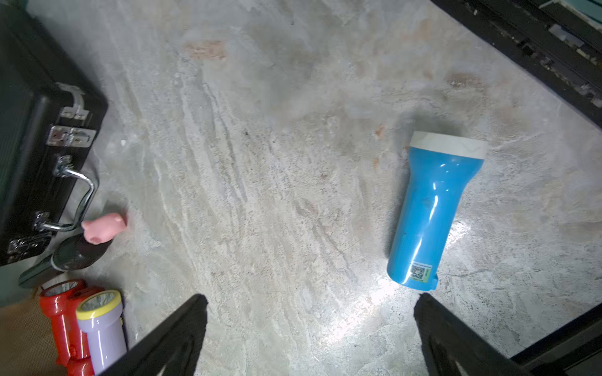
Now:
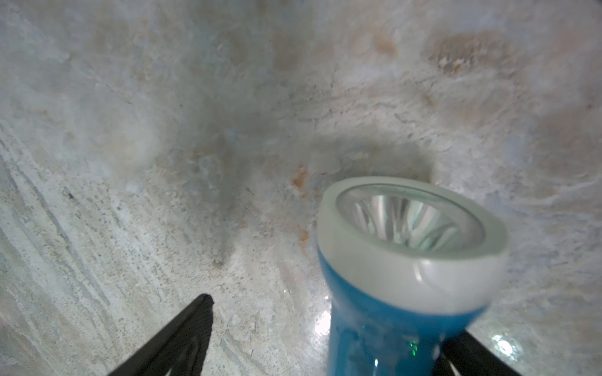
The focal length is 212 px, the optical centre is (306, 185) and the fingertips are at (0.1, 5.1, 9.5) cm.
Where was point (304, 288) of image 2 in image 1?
[371, 191]
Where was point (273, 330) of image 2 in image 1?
[348, 218]
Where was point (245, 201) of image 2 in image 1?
[348, 141]
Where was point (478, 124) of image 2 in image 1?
[467, 110]
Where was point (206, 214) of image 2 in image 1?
[324, 147]
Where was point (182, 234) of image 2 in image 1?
[307, 158]
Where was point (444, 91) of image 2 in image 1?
[452, 95]
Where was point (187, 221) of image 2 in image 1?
[312, 150]
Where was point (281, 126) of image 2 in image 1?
[374, 105]
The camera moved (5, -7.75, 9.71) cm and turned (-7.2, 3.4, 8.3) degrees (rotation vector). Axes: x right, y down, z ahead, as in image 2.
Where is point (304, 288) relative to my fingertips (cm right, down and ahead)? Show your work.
Same point in image 1: (371, 191)
Lens distortion: small
With the camera's turn undone = (371, 191) rotated by (7.2, -3.4, -8.3) degrees = (356, 156)
Parallax in y = 156 − 288 = -132 px
Pixels from centre = 156 − 185 = -29 px
Depth = (focal length × move down − pixels from centre × move ahead) ÷ parallax = (212 × (-7.75) − (-29) × 9.71) ÷ (-132) = (-1643 − (-281.59)) ÷ (-132) = -1361.41 ÷ (-132) = 10.3 cm
Right of the camera ≈ -0.1 cm
Down from the camera ≈ 4.7 cm
From the fingertips = (right, down, depth) − fingertips = (-0.1, 4.7, 10.3) − (0.1, 5.1, 9.5) = (-0.2, -0.4, 0.8) cm
If I closed now, would that point be between the fingertips? maybe
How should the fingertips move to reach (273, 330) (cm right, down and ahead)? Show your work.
Same point in image 1: (348, 218)
Lens distortion: small
With the camera's turn undone = (348, 218) rotated by (7.2, -3.4, -8.3) degrees = (337, 186)
Parallax in y = 186 − 330 = -144 px
Pixels from centre = 186 − 185 = 1 px
Depth = (focal length × move down − pixels from centre × move ahead) ÷ parallax = (212 × (-7.75) − 1 × 9.71) ÷ (-144) = (-1643 − 9.71) ÷ (-144) = -1652.71 ÷ (-144) = 11.5 cm
Right of the camera ≈ -1.8 cm
Down from the camera ≈ 7.3 cm
From the fingertips = (right, down, depth) − fingertips = (-1.8, 7.3, 11.5) − (0.1, 5.1, 9.5) = (-1.9, 2.2, 2.0) cm
If I closed now, would that point be between the fingertips? no
